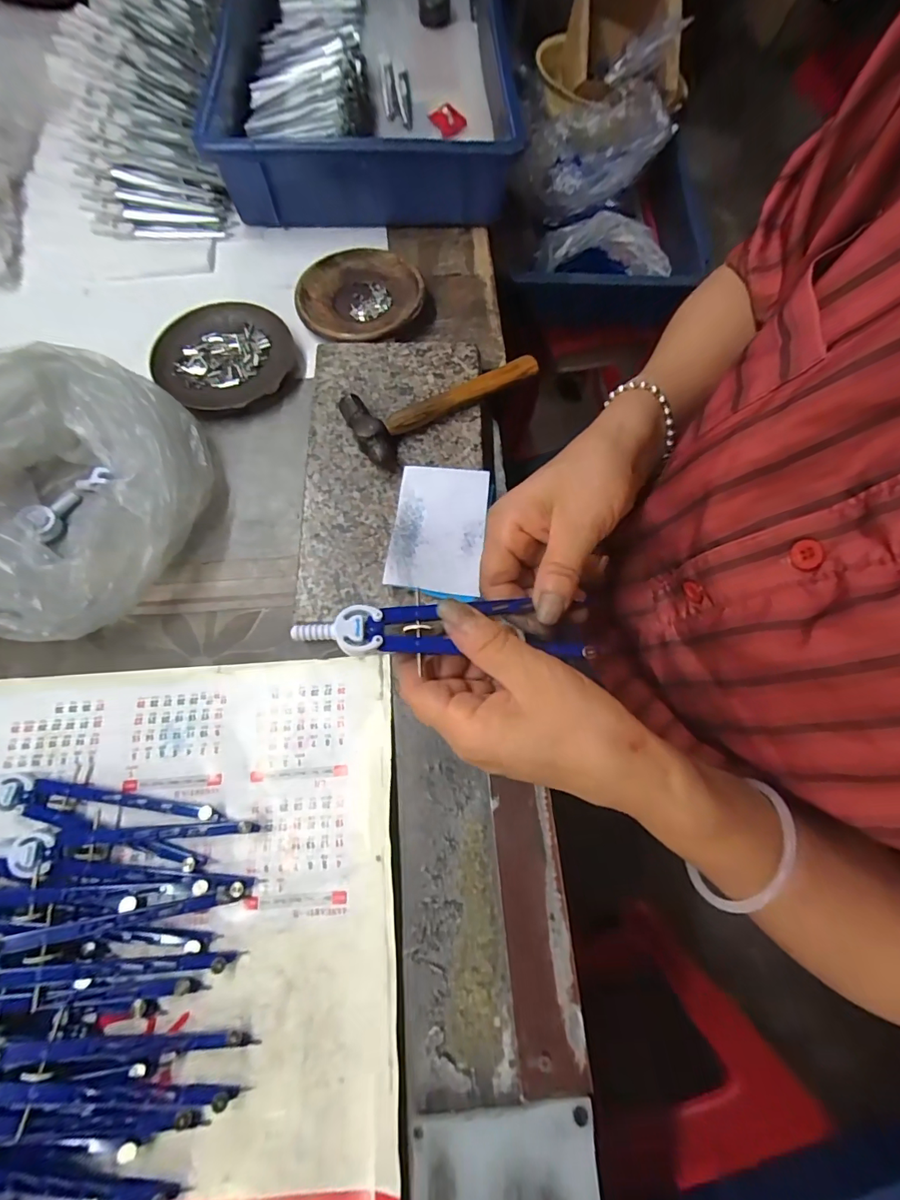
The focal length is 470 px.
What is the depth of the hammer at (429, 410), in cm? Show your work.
Opposite edges: (341, 414), (538, 371)
True size parallel to the image plane ≈ 15.5 cm
Size in pixels = √((538 - 341)² + (414 - 371)²) = 202 px
Distance = focal length · true size / size in pixels = 470 · 15.5 / 202 = 36.1 cm
